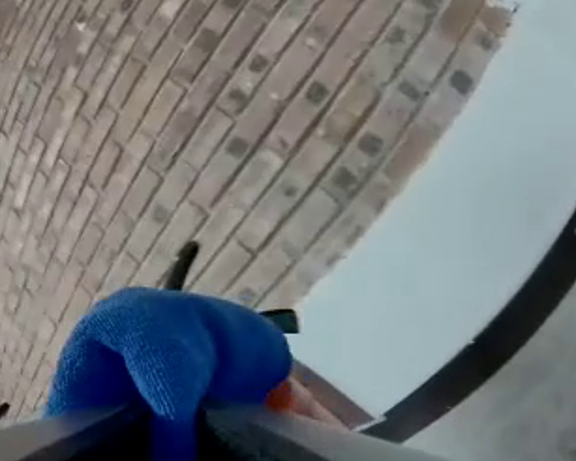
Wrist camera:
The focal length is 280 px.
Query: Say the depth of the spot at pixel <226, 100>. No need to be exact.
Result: The camera is 0.50 metres from the spot at pixel <226, 100>.
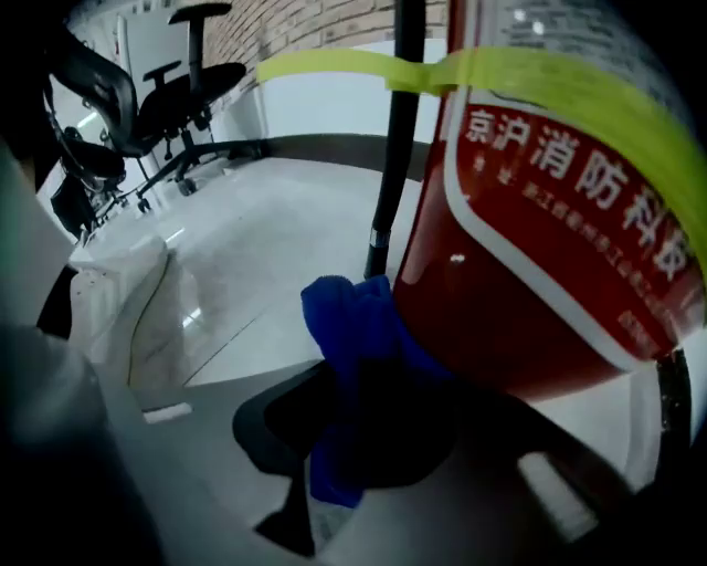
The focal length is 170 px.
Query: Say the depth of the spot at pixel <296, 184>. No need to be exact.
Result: The camera is 0.37 metres from the spot at pixel <296, 184>.
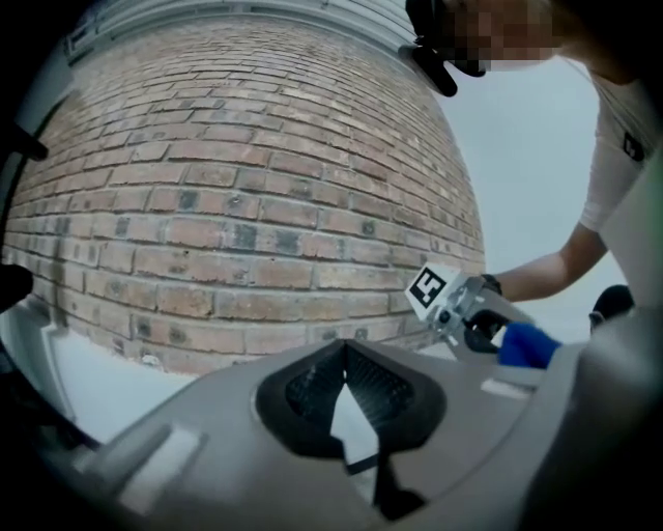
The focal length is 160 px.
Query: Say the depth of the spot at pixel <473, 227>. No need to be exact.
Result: The camera is 0.62 metres from the spot at pixel <473, 227>.
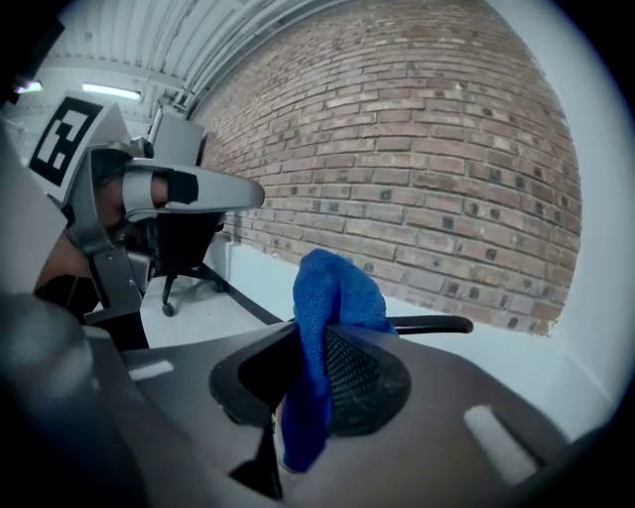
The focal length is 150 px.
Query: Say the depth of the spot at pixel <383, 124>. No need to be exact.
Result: The camera is 0.40 metres from the spot at pixel <383, 124>.
